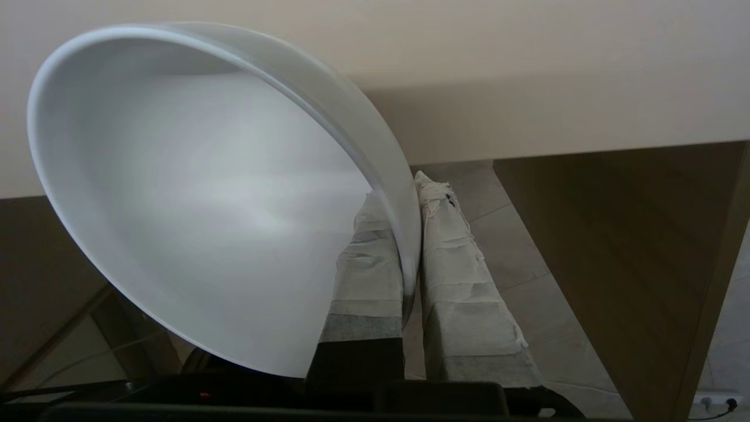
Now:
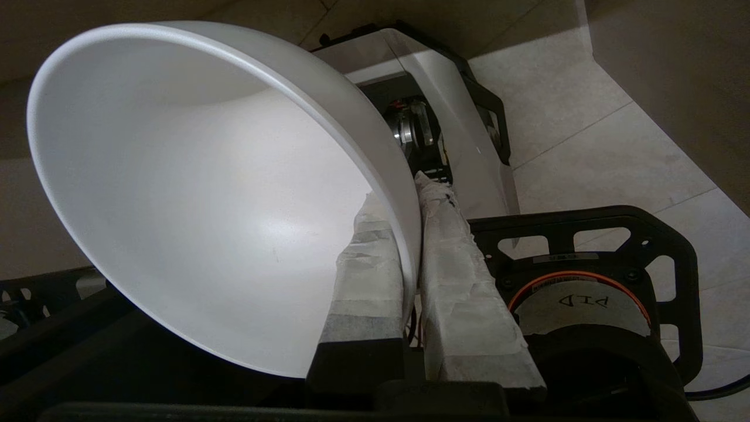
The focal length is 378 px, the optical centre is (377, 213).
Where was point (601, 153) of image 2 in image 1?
[490, 235]
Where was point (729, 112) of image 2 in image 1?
[595, 297]
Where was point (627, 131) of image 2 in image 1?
[510, 221]
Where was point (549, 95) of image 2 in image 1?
[458, 189]
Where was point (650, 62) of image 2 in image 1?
[544, 221]
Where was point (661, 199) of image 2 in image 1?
[527, 272]
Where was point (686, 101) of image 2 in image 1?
[567, 266]
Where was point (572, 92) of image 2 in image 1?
[475, 189]
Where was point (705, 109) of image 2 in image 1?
[580, 283]
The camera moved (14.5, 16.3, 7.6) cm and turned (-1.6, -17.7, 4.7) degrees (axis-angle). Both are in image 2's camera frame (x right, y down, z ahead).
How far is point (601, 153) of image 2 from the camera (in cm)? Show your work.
Same point in image 1: (490, 235)
Lens distortion: small
Without the rotation = (490, 235) rotated by (1.6, 17.7, -4.7) degrees = (636, 211)
Shift in y = 211 - 153 = 58 px
Pixels from centre = 211 - 213 = -2 px
Depth = (focal length · move down - pixels from centre · move ahead) / shift = (378 · 16.3 - (-2) · 7.6) / 58 = (6161.4 - (-15.2)) / 58 = 6176.6 / 58 = 106.5 cm
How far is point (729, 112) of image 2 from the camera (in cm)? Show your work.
Same point in image 1: (595, 297)
Lens distortion: small
Without the rotation = (595, 297) rotated by (1.6, 17.7, -4.7) degrees = (798, 280)
Shift in y = 280 - 112 = 168 px
Pixels from centre = 280 - 213 = 67 px
Depth = (focal length · move down - pixels from centre · move ahead) / shift = (378 · 16.3 - 67 · 7.6) / 168 = (6161.4 - 509.2) / 168 = 5652.2 / 168 = 33.6 cm
